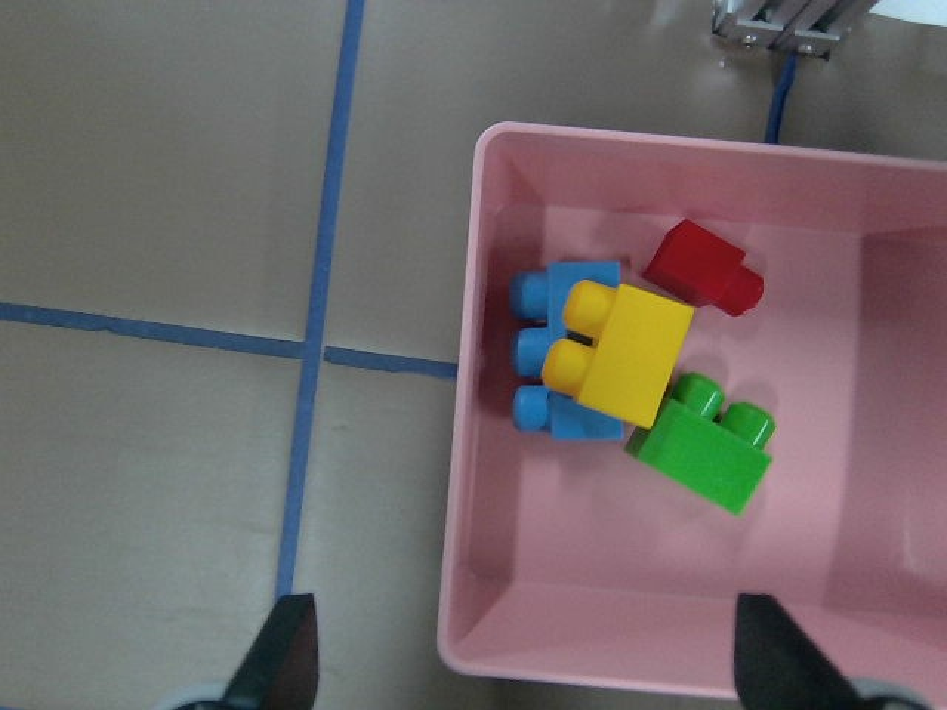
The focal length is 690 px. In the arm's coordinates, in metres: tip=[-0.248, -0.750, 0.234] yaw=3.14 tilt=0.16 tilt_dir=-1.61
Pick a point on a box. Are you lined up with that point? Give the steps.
Box: at (594, 573)
Where the gripper would land: (501, 474)
Offset right in the image: about 0.053 m
Offset up in the image: about -0.058 m
Image right, in the arm's axes = (cos(yaw), sin(yaw)) = (cos(3.14), sin(3.14)) = (-1.000, 0.002)
Image up, in the arm's axes = (-sin(yaw), cos(yaw)) = (-0.002, -1.000)
Move = offset right * image right + offset up * image up = 0.053 * (-1.000, 0.002) + (-0.058) * (-0.002, -1.000) = (-0.053, 0.058) m
Target = tip + move = (-0.248, -0.750) + (-0.053, 0.058) = (-0.301, -0.692) m
Length of the move = sqrt((-0.053)^2 + 0.058^2) = 0.079 m
Lined up (within 0.02 m)? 0.079 >= 0.02, so no
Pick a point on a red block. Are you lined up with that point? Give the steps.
Red block: at (696, 265)
Where the gripper would land: (501, 474)
Offset right in the image: about 0.105 m
Offset up in the image: about 0.113 m
Image right, in the arm's axes = (cos(yaw), sin(yaw)) = (cos(3.14), sin(3.14)) = (-1.000, 0.002)
Image up, in the arm's axes = (-sin(yaw), cos(yaw)) = (-0.002, -1.000)
Move = offset right * image right + offset up * image up = 0.105 * (-1.000, 0.002) + 0.113 * (-0.002, -1.000) = (-0.105, -0.113) m
Target = tip + move = (-0.248, -0.750) + (-0.105, -0.113) = (-0.353, -0.863) m
Length of the move = sqrt((-0.105)^2 + (-0.113)^2) = 0.154 m
Lined up (within 0.02 m)? 0.154 >= 0.02, so no
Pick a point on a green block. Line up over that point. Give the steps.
Green block: at (712, 451)
Where the gripper would land: (501, 474)
Offset right in the image: about 0.109 m
Offset up in the image: about 0.015 m
Image right, in the arm's axes = (cos(yaw), sin(yaw)) = (cos(3.14), sin(3.14)) = (-1.000, 0.002)
Image up, in the arm's axes = (-sin(yaw), cos(yaw)) = (-0.002, -1.000)
Move = offset right * image right + offset up * image up = 0.109 * (-1.000, 0.002) + 0.015 * (-0.002, -1.000) = (-0.109, -0.015) m
Target = tip + move = (-0.248, -0.750) + (-0.109, -0.015) = (-0.357, -0.765) m
Length of the move = sqrt((-0.109)^2 + (-0.015)^2) = 0.110 m
Already lined up (within 0.02 m)? 0.110 >= 0.02, so no
